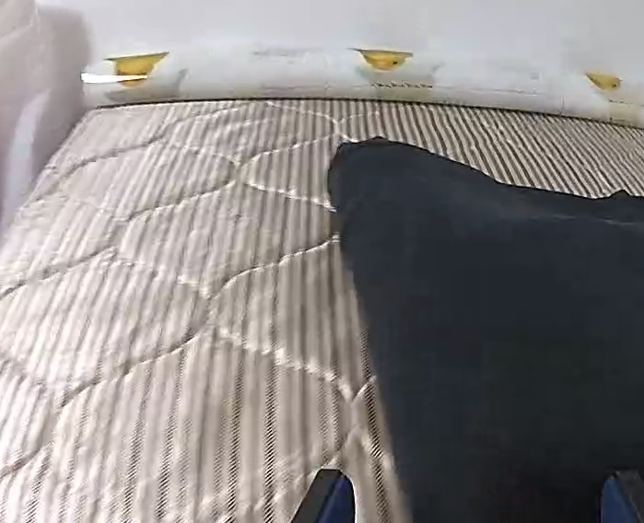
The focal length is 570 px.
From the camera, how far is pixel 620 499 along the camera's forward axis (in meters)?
0.09

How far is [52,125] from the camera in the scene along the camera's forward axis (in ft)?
1.72

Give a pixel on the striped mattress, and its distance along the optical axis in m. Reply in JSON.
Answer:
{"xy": [119, 297], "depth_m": 0.321}

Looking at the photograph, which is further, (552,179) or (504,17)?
(504,17)

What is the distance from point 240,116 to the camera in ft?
1.65

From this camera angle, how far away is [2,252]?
0.36m

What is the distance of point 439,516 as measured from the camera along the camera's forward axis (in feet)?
0.53

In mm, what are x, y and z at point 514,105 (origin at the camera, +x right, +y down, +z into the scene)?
(183, -159, 529)

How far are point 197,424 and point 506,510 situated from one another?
5.83 inches

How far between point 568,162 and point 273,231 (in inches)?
10.69

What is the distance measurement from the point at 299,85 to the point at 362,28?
9.7cm

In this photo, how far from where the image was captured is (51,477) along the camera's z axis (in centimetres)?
22.9

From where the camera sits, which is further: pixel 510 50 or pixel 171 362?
pixel 510 50

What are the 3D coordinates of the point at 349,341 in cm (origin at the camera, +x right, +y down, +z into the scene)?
(1.4, 4.0, 28.6)

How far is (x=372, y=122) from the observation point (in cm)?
49.9

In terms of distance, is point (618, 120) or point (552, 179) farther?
point (618, 120)

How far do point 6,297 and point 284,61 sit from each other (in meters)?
0.33

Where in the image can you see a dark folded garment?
[626, 343]

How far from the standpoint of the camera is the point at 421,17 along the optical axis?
54.3 cm
